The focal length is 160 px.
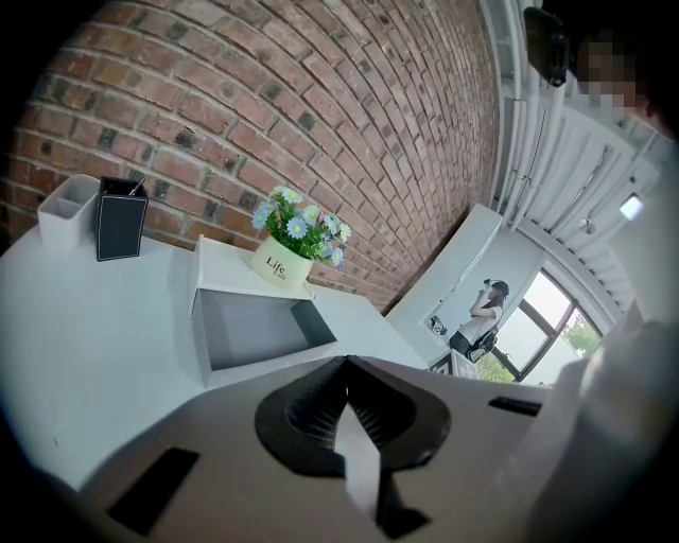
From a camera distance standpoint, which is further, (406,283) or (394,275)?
(406,283)

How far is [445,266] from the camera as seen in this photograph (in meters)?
1.169

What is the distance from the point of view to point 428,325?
4.553 ft

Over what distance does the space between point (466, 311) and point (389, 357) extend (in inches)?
61.57

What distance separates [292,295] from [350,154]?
16.55 inches

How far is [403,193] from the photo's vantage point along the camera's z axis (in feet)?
2.032

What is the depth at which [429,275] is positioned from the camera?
1.230m

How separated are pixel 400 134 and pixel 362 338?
71.5 centimetres

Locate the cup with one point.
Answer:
[66,211]

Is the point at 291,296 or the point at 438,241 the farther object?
the point at 438,241

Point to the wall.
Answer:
[265, 107]

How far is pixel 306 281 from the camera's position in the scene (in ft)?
1.296

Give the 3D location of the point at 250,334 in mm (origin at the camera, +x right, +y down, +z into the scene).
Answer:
(-159, 106, 251)

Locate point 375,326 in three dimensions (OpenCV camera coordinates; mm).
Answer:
(148, 224, 668)

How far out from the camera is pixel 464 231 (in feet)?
3.665

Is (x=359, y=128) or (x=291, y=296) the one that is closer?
(x=291, y=296)

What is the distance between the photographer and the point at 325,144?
0.345 meters

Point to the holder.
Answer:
(121, 217)

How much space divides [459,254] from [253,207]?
4.615 feet

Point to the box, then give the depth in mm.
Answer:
[255,331], 263 mm

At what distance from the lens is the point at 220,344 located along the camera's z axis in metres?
0.197
